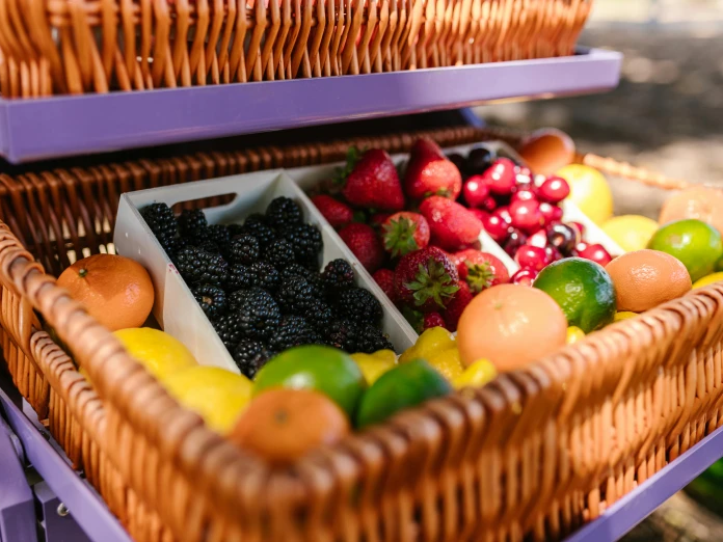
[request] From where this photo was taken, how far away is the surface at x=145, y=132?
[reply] approx. 60.4 centimeters
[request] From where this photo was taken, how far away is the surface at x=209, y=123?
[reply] approx. 62.9 centimeters
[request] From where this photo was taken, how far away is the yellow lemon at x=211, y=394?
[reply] approx. 59.5 centimeters
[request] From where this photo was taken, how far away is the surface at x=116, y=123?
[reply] approx. 59.2 centimeters
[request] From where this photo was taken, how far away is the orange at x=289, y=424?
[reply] approx. 51.2 centimeters
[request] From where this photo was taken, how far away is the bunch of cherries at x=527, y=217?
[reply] approx. 92.3 centimeters
